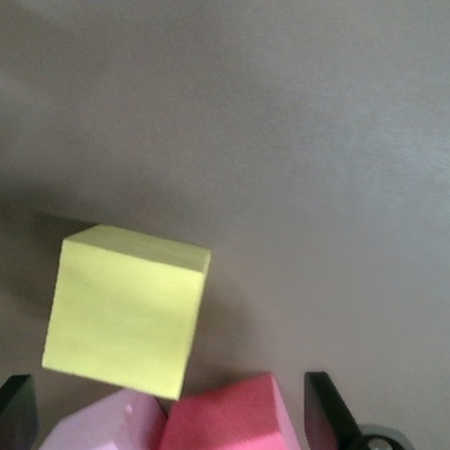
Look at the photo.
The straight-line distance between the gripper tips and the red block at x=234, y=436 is 6.8 cm.
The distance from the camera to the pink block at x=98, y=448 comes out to 20.7 cm.
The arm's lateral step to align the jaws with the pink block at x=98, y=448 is 3.6 cm to the left.
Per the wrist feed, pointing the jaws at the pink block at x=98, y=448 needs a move down.
